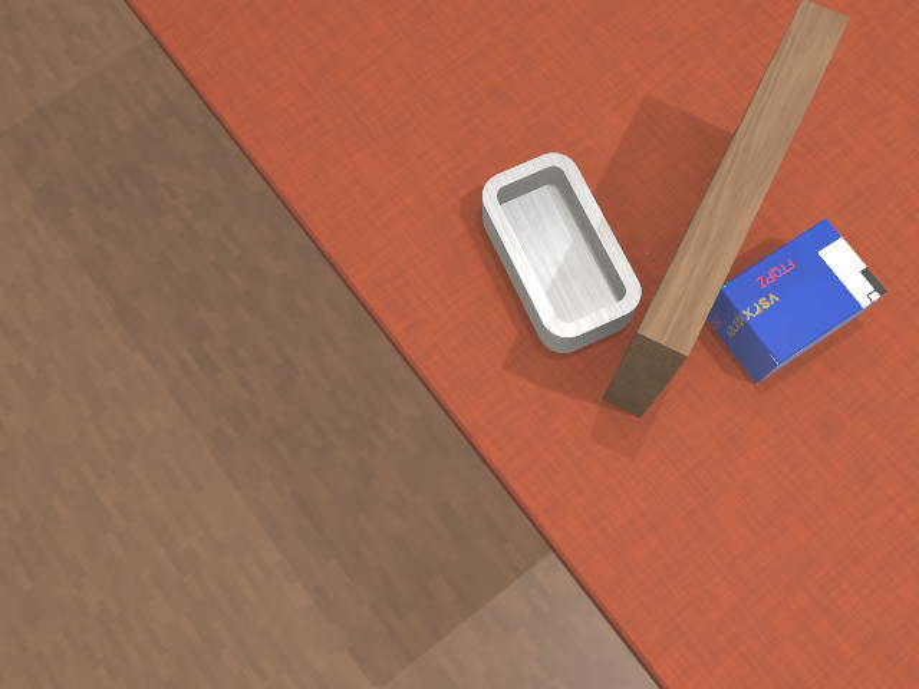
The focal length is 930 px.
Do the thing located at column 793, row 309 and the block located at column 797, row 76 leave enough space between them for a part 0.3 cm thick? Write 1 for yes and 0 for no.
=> 1
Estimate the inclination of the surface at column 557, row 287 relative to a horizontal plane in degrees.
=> 0
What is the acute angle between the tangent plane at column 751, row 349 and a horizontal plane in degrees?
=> 90
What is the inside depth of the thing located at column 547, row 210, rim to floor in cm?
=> 2.3
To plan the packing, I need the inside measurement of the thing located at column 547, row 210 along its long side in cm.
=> 8.8
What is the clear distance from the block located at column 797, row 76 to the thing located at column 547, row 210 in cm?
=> 0.5
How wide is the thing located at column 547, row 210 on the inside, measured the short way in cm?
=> 4.1
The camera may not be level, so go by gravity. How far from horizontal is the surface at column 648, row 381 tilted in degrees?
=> 90
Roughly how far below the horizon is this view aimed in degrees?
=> 74
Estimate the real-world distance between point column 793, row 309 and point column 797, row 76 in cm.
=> 12.0
